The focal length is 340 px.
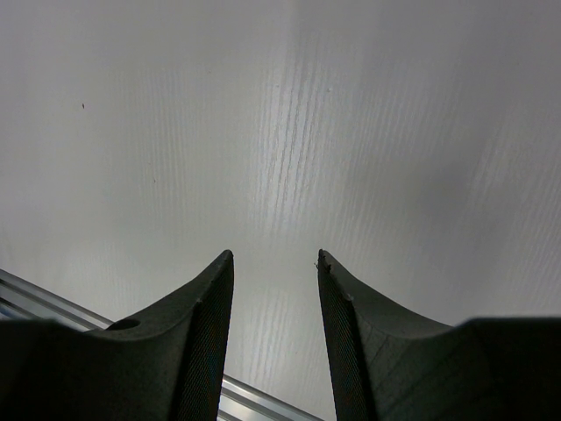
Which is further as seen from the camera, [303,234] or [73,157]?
[73,157]

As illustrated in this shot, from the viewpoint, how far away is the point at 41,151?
299mm

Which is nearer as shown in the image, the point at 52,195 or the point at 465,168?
the point at 465,168

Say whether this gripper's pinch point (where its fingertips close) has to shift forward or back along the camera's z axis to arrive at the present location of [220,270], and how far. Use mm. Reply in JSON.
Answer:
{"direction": "back", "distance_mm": 30}

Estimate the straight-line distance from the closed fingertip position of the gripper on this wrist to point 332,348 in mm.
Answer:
49

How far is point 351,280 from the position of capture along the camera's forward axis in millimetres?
110

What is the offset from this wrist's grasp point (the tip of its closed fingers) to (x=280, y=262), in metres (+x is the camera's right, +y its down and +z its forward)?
(0.003, 0.014, 0.086)

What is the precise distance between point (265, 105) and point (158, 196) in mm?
113

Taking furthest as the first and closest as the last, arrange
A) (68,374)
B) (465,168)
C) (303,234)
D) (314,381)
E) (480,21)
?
(314,381) → (303,234) → (465,168) → (480,21) → (68,374)

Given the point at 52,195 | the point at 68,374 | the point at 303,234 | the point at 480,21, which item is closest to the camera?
the point at 68,374

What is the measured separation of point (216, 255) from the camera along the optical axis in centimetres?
25.6

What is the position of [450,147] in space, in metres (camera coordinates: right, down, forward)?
(0.086, -0.032, 0.172)

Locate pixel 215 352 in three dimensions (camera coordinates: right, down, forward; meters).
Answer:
(-0.019, 0.042, 0.103)

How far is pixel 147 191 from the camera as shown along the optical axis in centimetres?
26.3

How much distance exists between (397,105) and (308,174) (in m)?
0.062

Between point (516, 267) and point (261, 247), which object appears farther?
point (261, 247)

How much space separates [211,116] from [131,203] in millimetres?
107

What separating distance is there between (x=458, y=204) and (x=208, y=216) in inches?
6.31

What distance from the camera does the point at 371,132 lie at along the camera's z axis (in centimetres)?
18.4

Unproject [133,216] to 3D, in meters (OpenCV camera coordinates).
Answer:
(-0.118, 0.004, 0.278)

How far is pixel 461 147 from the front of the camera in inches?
6.68

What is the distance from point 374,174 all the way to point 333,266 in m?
0.083

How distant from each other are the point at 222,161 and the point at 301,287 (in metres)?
0.100

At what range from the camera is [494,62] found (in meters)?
0.154

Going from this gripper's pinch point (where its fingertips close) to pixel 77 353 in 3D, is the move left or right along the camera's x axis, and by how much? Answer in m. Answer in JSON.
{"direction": "left", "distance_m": 0.022}

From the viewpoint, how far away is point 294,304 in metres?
0.242

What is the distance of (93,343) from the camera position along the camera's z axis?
0.138 feet
